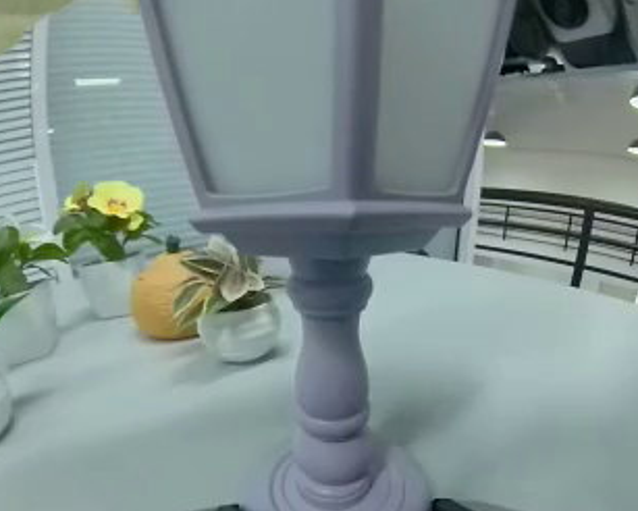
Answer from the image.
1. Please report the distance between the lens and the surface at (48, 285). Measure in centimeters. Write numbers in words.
twenty-eight centimetres
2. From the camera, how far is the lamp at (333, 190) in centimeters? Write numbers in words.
six centimetres
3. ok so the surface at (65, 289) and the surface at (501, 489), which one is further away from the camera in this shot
the surface at (65, 289)
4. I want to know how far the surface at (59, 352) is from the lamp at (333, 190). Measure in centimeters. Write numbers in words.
thirty-five centimetres
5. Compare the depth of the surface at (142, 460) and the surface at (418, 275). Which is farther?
the surface at (418, 275)
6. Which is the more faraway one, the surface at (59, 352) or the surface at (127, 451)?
the surface at (59, 352)
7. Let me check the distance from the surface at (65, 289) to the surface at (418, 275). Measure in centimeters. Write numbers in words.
sixty-six centimetres
